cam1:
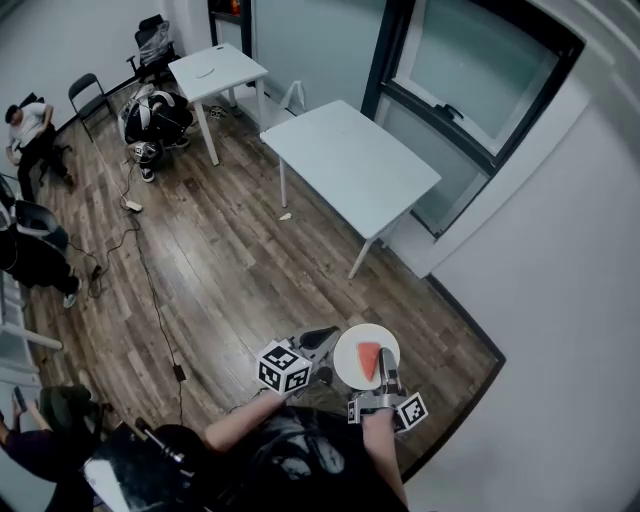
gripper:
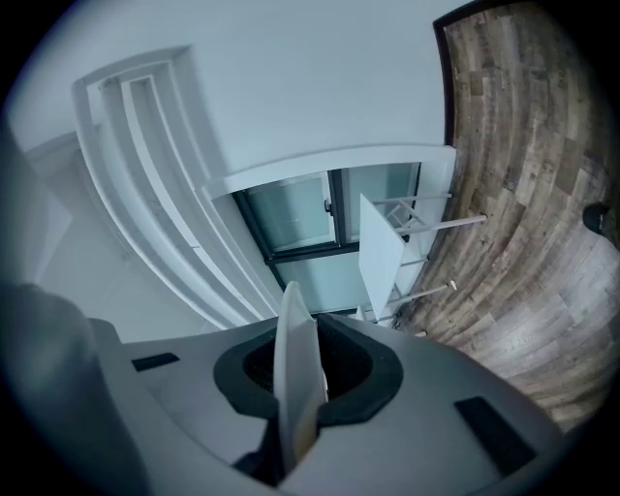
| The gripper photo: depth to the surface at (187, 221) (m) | 0.87 |
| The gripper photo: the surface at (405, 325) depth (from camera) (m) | 1.87 |
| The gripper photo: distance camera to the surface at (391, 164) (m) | 1.08 |
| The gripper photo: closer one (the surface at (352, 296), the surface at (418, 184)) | surface at (418, 184) |
